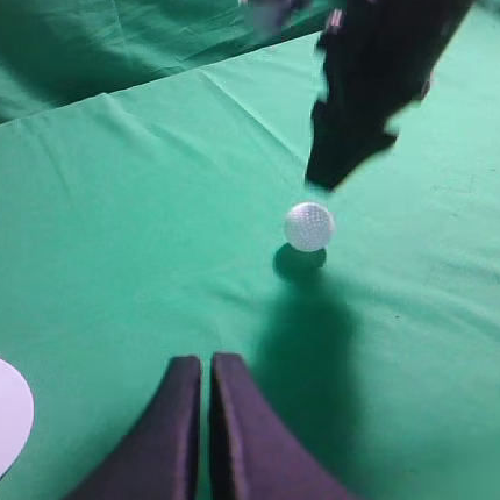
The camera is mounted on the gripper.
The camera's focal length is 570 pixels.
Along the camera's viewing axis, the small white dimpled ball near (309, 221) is 45.2 cm out.
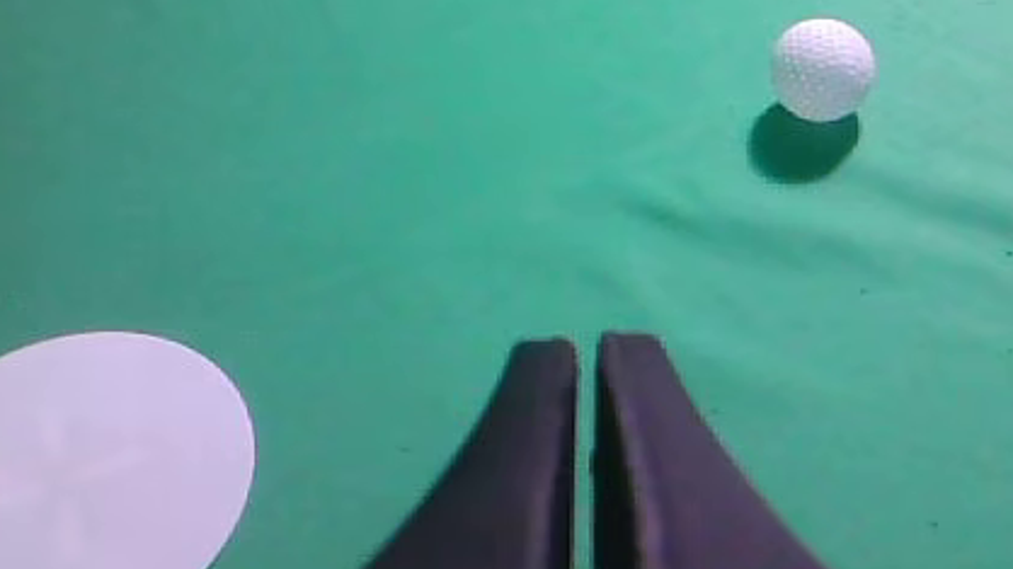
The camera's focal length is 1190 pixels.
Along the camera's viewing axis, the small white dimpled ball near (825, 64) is 44.9 cm out.
